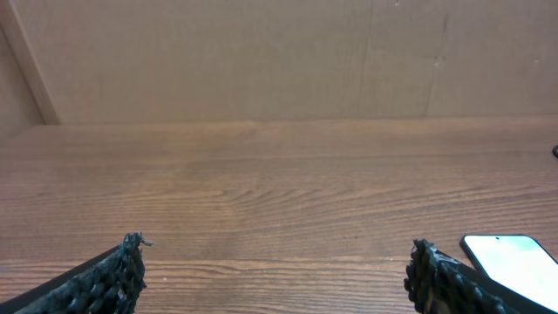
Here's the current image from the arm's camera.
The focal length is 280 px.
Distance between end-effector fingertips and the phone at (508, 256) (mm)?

I'd put it at 312 millimetres.

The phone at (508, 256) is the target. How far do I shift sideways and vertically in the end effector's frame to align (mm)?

It's 236 millimetres right and 146 millimetres down in the gripper's frame.

